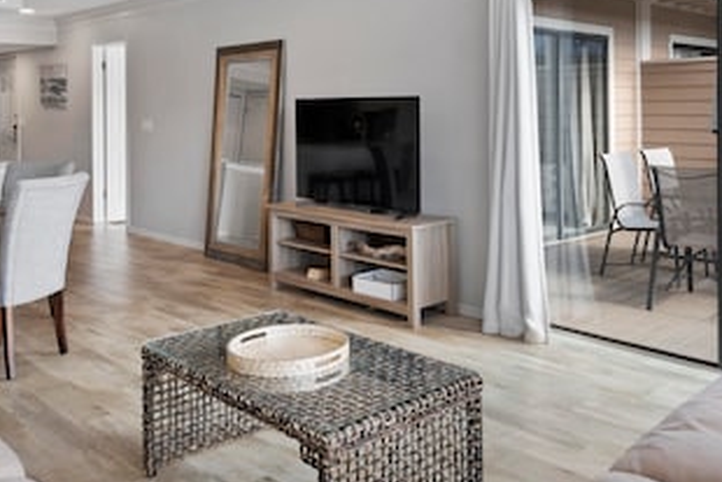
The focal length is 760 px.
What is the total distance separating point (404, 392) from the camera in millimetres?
2320

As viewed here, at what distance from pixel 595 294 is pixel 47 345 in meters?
3.11

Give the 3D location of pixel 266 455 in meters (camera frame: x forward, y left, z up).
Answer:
(3.01, 0.35, -0.79)

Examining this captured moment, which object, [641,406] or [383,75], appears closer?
[641,406]

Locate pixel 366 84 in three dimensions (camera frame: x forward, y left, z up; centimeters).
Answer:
(522, -4, 109)

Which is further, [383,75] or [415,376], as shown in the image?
[383,75]

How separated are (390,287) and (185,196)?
10.3ft

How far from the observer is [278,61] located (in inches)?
233

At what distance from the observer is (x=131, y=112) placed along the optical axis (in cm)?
780

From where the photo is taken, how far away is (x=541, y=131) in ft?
14.4

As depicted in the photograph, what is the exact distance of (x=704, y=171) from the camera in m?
3.81

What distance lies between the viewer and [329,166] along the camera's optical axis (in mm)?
5312

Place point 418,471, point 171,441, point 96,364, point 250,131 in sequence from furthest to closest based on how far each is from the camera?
point 250,131 > point 96,364 > point 171,441 > point 418,471

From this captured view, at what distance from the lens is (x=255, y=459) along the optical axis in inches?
117

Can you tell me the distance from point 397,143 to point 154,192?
360 cm

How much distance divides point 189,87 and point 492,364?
425 centimetres

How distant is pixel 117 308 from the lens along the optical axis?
5.14m

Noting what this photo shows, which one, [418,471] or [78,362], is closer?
[418,471]

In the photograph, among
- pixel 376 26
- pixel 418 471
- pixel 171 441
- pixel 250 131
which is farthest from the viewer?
pixel 250 131

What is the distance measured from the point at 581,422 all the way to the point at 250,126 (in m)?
3.97

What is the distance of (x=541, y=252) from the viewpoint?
428cm

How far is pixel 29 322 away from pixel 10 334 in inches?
42.5

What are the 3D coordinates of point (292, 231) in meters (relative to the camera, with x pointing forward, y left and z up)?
(5.59, 0.49, 0.08)
